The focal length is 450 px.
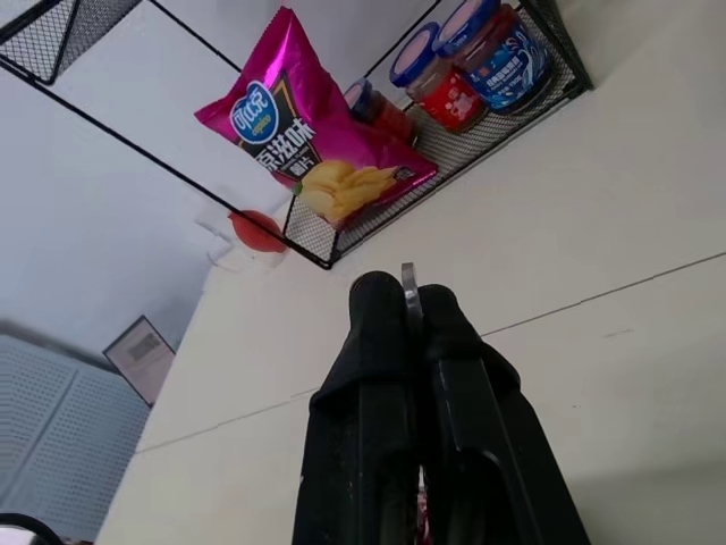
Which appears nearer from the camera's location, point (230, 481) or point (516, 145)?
point (516, 145)

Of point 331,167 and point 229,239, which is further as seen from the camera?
point 229,239

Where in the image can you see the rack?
[315,232]

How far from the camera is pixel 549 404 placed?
0.219 meters

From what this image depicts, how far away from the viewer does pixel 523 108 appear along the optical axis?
0.348 meters

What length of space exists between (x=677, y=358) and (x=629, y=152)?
0.437 ft

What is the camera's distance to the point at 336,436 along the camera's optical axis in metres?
0.063

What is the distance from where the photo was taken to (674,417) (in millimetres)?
176

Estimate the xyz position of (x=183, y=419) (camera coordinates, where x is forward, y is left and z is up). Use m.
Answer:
(0.628, 0.247, -0.207)

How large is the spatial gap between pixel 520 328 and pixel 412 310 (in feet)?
0.625

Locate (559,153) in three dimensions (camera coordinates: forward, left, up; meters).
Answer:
(0.305, -0.138, 0.081)

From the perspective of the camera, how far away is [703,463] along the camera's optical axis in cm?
16.2

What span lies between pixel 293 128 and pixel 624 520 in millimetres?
340

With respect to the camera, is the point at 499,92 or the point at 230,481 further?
the point at 230,481

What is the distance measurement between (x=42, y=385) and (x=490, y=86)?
60.71 inches

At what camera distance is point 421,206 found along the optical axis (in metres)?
0.410

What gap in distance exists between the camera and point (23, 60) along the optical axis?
320 millimetres

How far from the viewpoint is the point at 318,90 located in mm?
371
